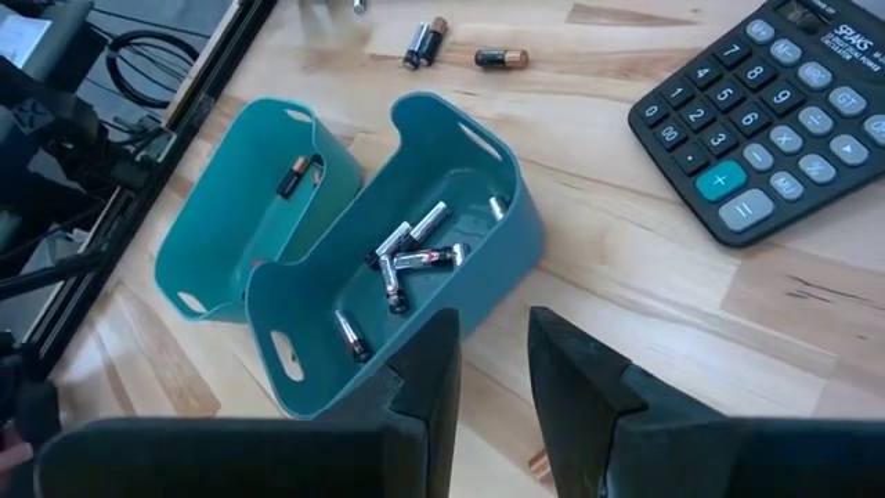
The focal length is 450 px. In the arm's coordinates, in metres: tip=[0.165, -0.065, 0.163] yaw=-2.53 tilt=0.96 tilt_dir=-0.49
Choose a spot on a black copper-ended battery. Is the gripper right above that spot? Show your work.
Black copper-ended battery: pixel (437, 29)
Where the gripper would land: (641, 409)
Offset right in the picture ≈ -0.122 m
Offset up in the picture ≈ 0.360 m
Picture right, in the arm's axes = (cos(yaw), sin(yaw)) = (cos(-2.53), sin(-2.53)) = (-0.819, -0.574)
Picture up, in the arm's axes = (-sin(yaw), cos(yaw)) = (0.574, -0.819)
Move = offset right · picture right + offset up · picture up = -0.122 · (-0.819, -0.574) + 0.360 · (0.574, -0.819) = (0.307, -0.225) m
Goal = tip + move = (0.165, -0.065) + (0.307, -0.225) = (0.472, -0.290) m
Distance to move = √(0.307² + (-0.225)²) = 0.381 m
Lined up (within 0.02 m)? 0.381 ≥ 0.02, so no
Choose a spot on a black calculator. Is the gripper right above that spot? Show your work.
Black calculator: pixel (757, 126)
Where the gripper would land: (641, 409)
Offset right in the picture ≈ 0.088 m
Offset up in the picture ≈ 0.135 m
Picture right, in the arm's axes = (cos(yaw), sin(yaw)) = (cos(-2.53), sin(-2.53)) = (-0.819, -0.574)
Picture up, in the arm's axes = (-sin(yaw), cos(yaw)) = (0.574, -0.819)
Move = offset right · picture right + offset up · picture up = 0.088 · (-0.819, -0.574) + 0.135 · (0.574, -0.819) = (0.005, -0.161) m
Goal = tip + move = (0.165, -0.065) + (0.005, -0.161) = (0.170, -0.226) m
Distance to move = √(0.005² + (-0.161)²) = 0.161 m
Lined up (within 0.02 m)? 0.161 ≥ 0.02, so no
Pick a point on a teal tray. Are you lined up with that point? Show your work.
Teal tray: pixel (241, 227)
Where the gripper would land: (641, 409)
Offset right in the picture ≈ -0.359 m
Offset up in the picture ≈ 0.202 m
Picture right, in the arm's axes = (cos(yaw), sin(yaw)) = (cos(-2.53), sin(-2.53)) = (-0.819, -0.574)
Picture up, in the arm's axes = (-sin(yaw), cos(yaw)) = (0.574, -0.819)
Move = offset right · picture right + offset up · picture up = -0.359 · (-0.819, -0.574) + 0.202 · (0.574, -0.819) = (0.410, 0.041) m
Goal = tip + move = (0.165, -0.065) + (0.410, 0.041) = (0.575, -0.024) m
Distance to move = √(0.410² + 0.041²) = 0.412 m
Lined up (within 0.02 m)? 0.412 ≥ 0.02, so no
